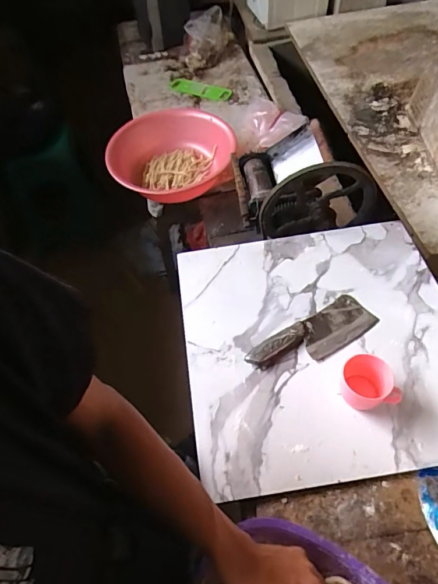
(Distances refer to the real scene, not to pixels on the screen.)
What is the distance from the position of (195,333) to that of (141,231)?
3.975ft

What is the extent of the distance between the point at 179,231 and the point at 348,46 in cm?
104.4

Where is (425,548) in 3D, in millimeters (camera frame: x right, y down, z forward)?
(280, 348, 558)

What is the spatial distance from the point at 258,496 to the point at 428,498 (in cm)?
23.5

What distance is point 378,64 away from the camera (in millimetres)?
1768

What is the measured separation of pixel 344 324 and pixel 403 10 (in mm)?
1849

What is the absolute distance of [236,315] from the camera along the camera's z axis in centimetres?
77.4

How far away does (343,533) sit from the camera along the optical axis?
0.572 meters

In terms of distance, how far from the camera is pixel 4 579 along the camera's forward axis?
26.7 cm

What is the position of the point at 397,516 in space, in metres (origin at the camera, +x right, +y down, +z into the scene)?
(0.252, 0.317, 0.580)

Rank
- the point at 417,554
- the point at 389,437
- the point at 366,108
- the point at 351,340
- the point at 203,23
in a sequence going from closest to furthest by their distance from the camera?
1. the point at 417,554
2. the point at 389,437
3. the point at 351,340
4. the point at 366,108
5. the point at 203,23

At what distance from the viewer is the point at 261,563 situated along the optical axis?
0.465m

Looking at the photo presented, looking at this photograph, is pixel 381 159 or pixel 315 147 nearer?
pixel 315 147

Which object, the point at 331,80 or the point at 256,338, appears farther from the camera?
the point at 331,80

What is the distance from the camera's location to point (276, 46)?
1859 mm

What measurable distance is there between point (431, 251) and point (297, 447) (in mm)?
760

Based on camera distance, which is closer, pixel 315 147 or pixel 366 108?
pixel 315 147

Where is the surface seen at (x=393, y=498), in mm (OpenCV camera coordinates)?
(251, 297, 592)

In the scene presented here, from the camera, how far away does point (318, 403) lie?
67.3 cm

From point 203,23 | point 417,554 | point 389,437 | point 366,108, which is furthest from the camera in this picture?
point 203,23

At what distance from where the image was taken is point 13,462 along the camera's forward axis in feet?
0.917

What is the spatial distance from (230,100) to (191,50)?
36.8 cm

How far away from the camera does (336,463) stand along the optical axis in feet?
2.001
